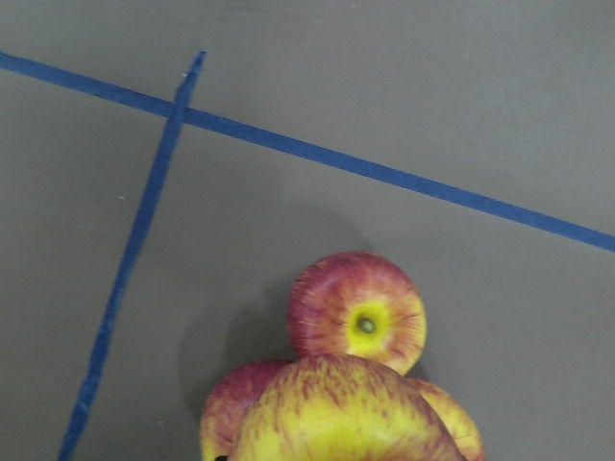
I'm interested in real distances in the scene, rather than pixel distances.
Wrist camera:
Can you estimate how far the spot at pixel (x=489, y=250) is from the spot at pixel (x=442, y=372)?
Just about 0.082 metres.

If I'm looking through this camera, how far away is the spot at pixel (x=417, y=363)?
The camera is 0.275 metres from the spot at pixel (x=417, y=363).

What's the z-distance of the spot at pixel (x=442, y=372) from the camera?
It's about 0.276 metres away.

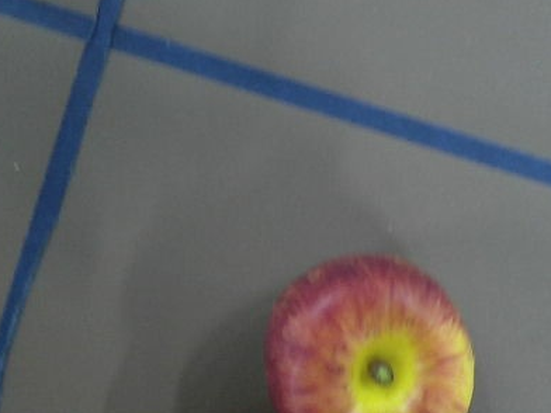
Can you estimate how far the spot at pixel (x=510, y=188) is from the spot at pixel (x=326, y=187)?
Just about 0.075 metres.

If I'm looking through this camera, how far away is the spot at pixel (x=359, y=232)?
The camera is 0.260 metres from the spot at pixel (x=359, y=232).

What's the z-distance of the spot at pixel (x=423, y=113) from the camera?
It's about 0.262 metres away.

